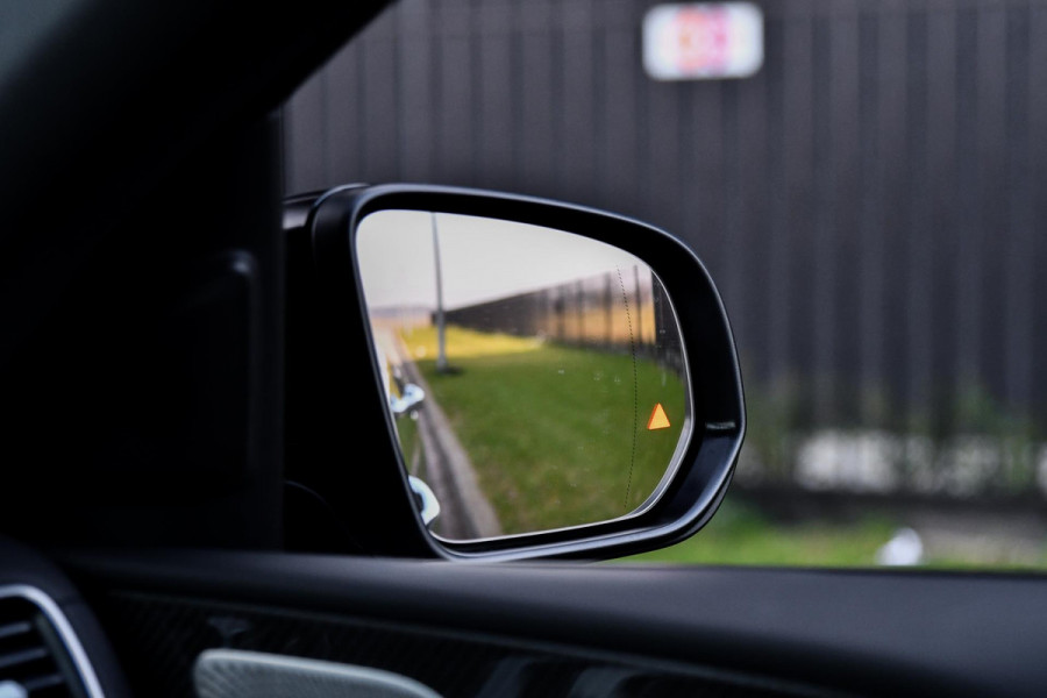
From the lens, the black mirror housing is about 83 centimetres away.
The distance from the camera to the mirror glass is 87 centimetres.
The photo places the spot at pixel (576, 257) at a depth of 93 centimetres.
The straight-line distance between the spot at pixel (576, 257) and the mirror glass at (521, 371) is 9 centimetres.
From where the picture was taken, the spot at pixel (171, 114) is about 71 centimetres away.
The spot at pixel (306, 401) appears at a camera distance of 84 centimetres.
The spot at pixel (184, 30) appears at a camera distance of 69 centimetres.
